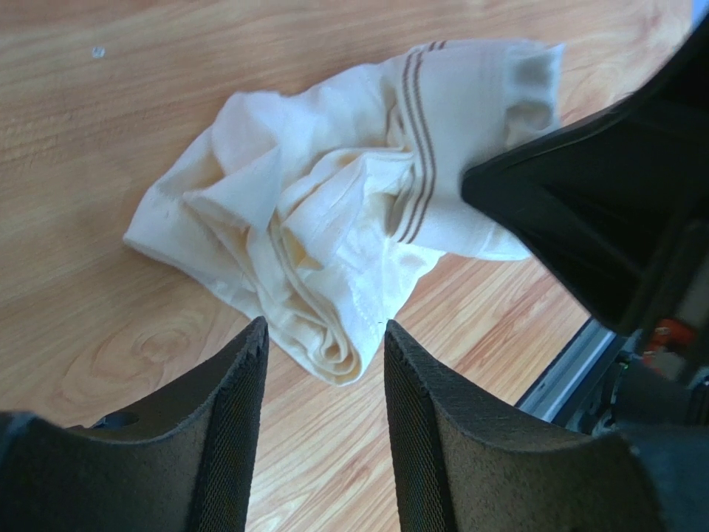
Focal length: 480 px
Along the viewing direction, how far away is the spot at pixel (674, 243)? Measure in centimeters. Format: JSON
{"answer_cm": 11.4}

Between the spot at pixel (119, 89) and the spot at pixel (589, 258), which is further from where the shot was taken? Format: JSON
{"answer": "spot at pixel (589, 258)"}

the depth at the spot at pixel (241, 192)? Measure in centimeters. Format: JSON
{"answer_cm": 13.5}

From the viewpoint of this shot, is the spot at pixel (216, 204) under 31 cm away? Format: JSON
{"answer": true}

